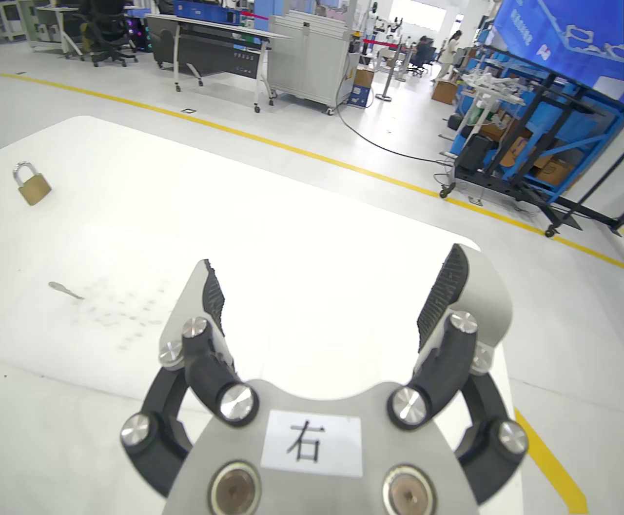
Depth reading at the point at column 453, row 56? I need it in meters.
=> 4.41 m
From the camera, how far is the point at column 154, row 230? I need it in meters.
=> 0.35 m
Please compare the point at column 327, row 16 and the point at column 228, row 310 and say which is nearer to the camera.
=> The point at column 228, row 310
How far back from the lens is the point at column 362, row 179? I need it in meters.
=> 2.01 m
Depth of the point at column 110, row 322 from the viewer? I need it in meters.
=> 0.25 m
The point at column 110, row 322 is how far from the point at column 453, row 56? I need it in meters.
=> 6.37 m
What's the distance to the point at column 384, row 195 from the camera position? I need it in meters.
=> 1.89 m
